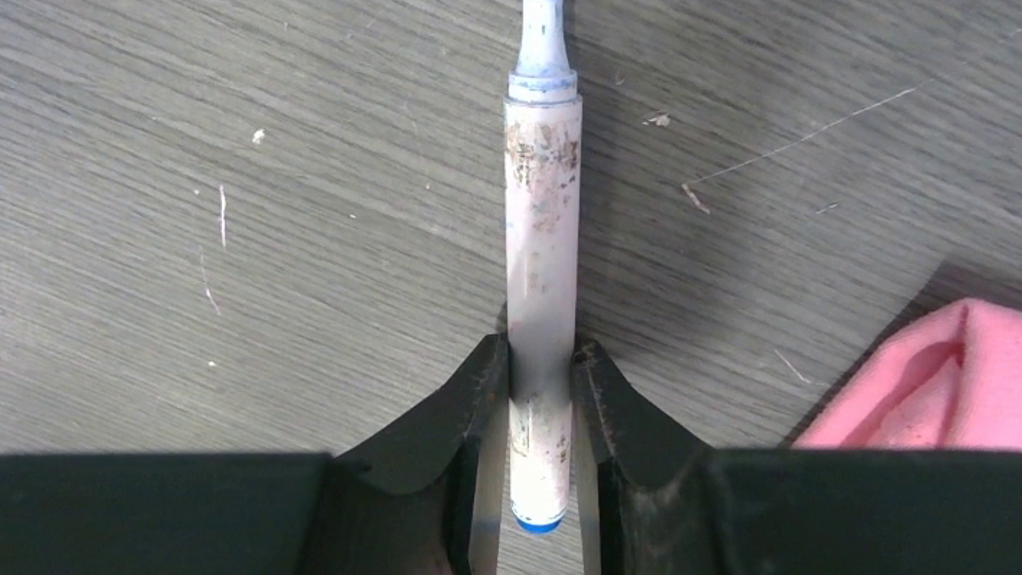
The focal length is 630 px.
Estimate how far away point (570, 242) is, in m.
0.13
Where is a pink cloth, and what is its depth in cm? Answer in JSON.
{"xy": [988, 379], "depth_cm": 12.0}
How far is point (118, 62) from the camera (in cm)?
13.4
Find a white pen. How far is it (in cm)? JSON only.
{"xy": [542, 105], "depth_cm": 11.1}
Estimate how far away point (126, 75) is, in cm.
13.5
